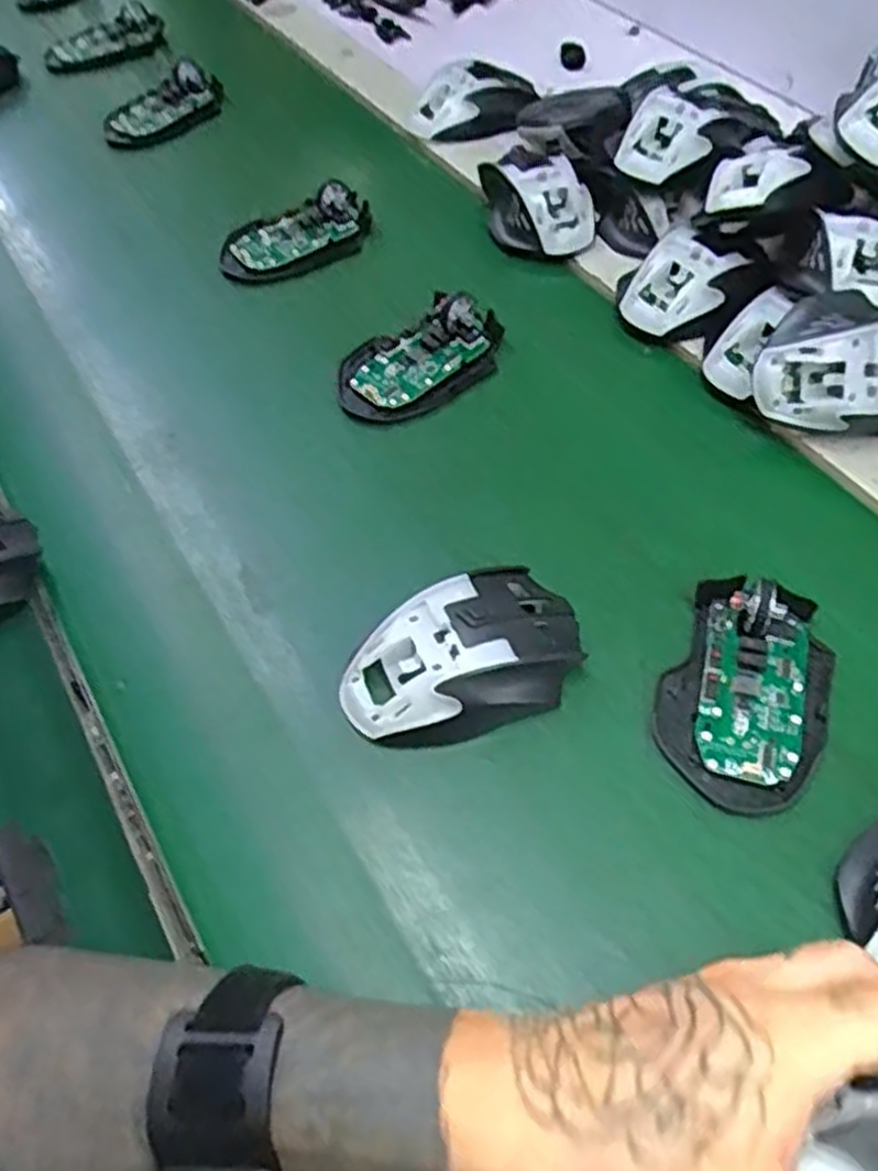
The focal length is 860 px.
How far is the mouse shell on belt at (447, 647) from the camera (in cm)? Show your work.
Endpoints: (339, 703), (576, 618)
True size: about 11.8 cm
Apparent size = sqrt((576 - 339)^2 + (703 - 618)^2) = 252 px
Depth = focal length * true size / apparent size = 860 * 11.8 / 252 = 40.3 cm
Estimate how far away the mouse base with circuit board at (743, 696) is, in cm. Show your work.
Endpoints: (743, 575), (743, 817)
True size: about 11.0 cm
Apparent size = 817 - 575 = 242 px
Depth = focal length * true size / apparent size = 860 * 11.0 / 242 = 39.1 cm
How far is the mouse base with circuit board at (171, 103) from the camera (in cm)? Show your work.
Endpoints: (117, 149), (212, 74)
True size: about 10.4 cm
Apparent size = sqrt((212 - 117)^2 + (149 - 74)^2) = 121 px
Depth = focal length * true size / apparent size = 860 * 10.4 / 121 = 73.9 cm
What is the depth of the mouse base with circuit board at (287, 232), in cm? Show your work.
Endpoints: (227, 278), (368, 202)
True size: about 11.5 cm
Apparent size = sqrt((368 - 227)^2 + (278 - 202)^2) = 160 px
Depth = focal length * true size / apparent size = 860 * 11.5 / 160 = 61.8 cm
